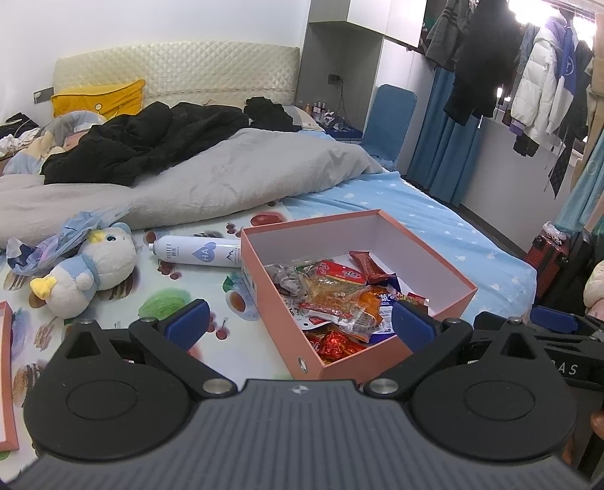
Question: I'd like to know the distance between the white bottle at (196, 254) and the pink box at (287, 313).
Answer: 27.6 cm.

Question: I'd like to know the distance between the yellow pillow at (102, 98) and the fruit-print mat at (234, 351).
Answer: 172.1 cm.

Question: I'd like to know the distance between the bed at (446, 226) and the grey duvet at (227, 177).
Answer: 72.4 cm.

